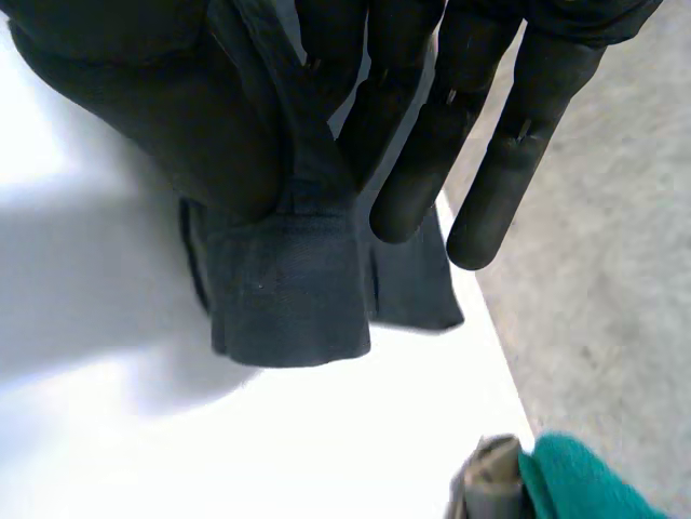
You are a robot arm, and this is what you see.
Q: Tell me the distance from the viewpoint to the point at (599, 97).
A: Approximately 52cm.
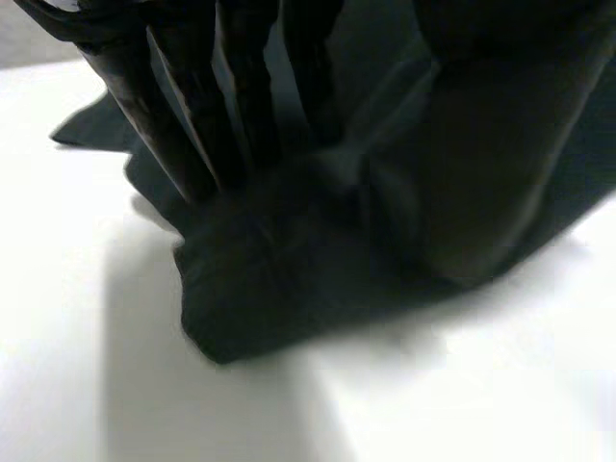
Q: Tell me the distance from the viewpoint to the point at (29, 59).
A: Approximately 56cm.
